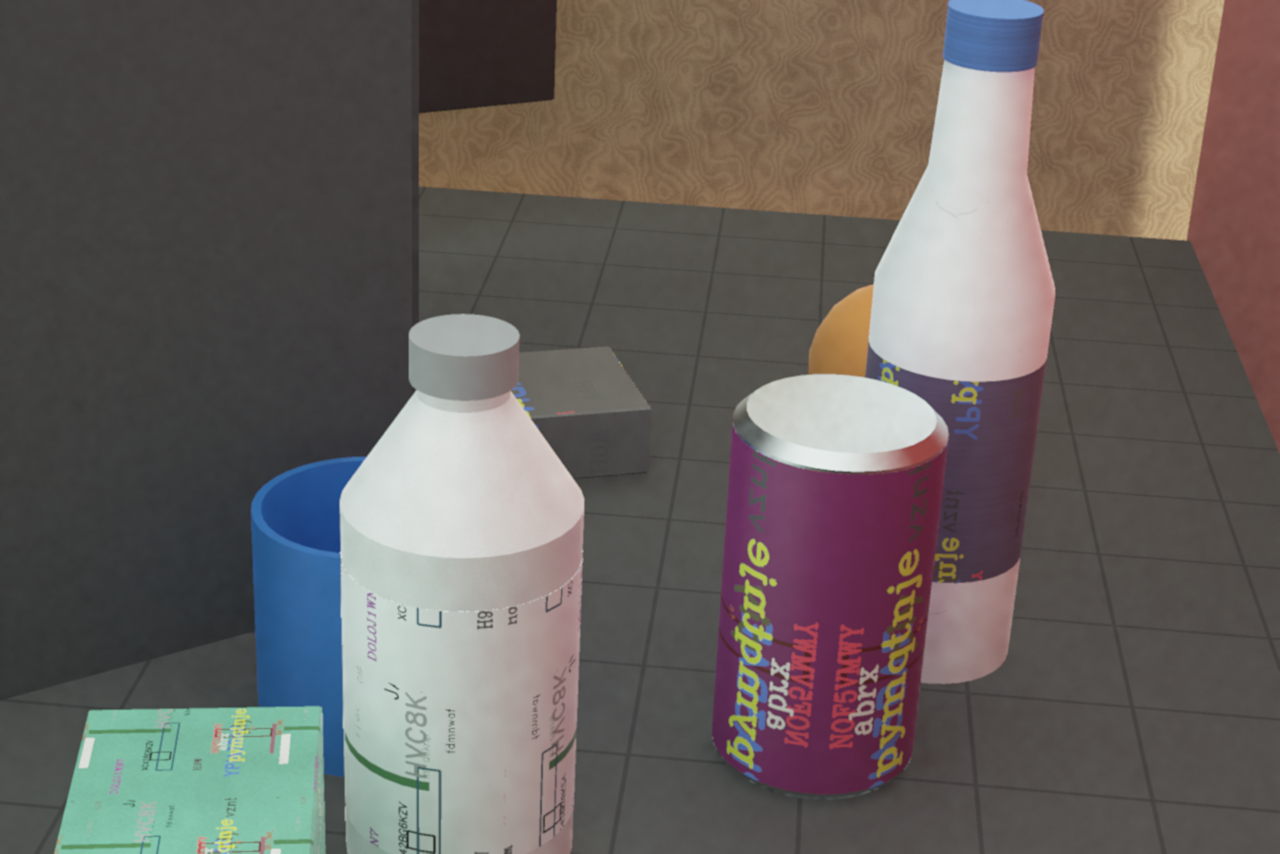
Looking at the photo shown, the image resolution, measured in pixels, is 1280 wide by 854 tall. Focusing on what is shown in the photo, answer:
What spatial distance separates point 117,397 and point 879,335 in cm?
25.0

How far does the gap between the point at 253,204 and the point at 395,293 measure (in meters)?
0.065

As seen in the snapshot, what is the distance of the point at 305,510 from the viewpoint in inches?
27.81

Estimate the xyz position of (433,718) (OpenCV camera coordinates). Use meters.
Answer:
(-0.057, 0.081, 0.595)

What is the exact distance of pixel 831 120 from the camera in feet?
3.994

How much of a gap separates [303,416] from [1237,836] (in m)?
0.337

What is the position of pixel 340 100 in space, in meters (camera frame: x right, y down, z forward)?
(-0.098, -0.107, 0.699)

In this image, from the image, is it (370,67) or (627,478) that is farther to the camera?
(627,478)

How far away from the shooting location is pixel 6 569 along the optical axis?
69.5 centimetres

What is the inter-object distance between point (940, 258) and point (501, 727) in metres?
0.214

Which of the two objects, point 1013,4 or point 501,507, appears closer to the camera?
point 501,507

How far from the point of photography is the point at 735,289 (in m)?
1.086

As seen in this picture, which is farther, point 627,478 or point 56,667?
point 627,478

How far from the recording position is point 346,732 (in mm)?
624

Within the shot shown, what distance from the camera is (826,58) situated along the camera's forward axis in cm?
120.3

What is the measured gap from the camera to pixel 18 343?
0.668 meters

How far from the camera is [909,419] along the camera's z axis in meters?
0.652
